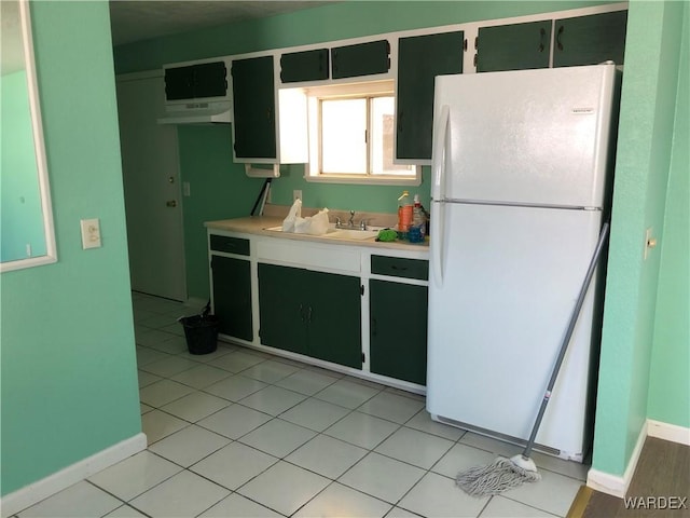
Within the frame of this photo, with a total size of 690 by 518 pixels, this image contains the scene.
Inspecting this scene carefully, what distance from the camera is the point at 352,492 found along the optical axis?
89.8 inches

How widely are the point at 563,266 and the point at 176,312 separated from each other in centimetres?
350

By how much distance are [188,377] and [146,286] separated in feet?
7.30

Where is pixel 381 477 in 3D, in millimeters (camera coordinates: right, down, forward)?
(156, 946, 2393)

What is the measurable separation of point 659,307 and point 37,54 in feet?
9.49

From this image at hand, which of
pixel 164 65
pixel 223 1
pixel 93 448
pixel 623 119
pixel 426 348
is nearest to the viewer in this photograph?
pixel 623 119

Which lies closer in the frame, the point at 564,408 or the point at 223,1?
the point at 564,408

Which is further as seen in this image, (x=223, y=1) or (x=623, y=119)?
(x=223, y=1)

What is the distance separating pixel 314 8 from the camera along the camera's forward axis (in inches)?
146

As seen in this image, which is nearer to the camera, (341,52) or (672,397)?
(672,397)

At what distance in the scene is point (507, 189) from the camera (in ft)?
7.89

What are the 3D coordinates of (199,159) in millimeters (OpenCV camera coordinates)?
(-1230, -846, 4684)

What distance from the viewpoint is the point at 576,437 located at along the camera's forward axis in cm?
242

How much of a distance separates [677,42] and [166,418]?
2.98 meters

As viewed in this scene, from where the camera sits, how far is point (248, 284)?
3.76 m

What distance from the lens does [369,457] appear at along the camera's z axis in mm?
2553

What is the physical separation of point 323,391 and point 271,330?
0.65 meters

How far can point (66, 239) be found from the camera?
7.31 feet

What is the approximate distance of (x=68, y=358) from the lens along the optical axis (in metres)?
2.28

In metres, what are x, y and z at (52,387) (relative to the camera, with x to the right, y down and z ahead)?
(-1.18, 0.52, 2.23)

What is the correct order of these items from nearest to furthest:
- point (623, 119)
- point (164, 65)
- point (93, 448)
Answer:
point (623, 119) → point (93, 448) → point (164, 65)

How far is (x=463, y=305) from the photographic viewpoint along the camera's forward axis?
2613mm

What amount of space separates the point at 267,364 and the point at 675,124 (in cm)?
266
